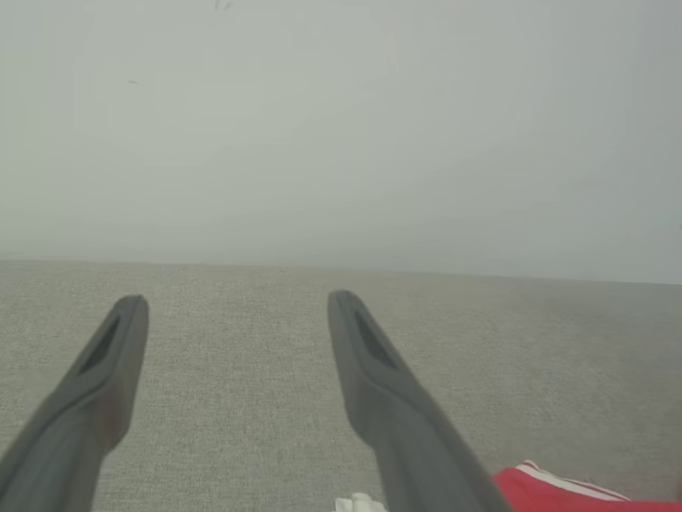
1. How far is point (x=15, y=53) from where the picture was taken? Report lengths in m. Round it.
0.49 meters.
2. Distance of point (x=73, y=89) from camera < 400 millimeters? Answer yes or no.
No.
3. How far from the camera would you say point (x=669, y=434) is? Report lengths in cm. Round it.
35 centimeters.
